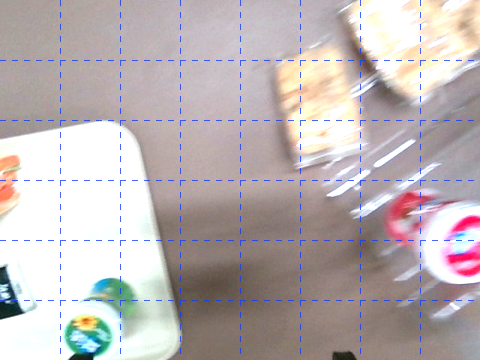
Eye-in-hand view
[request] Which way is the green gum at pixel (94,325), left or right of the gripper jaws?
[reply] Left.
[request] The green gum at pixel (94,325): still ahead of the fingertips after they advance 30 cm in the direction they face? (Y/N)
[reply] N.
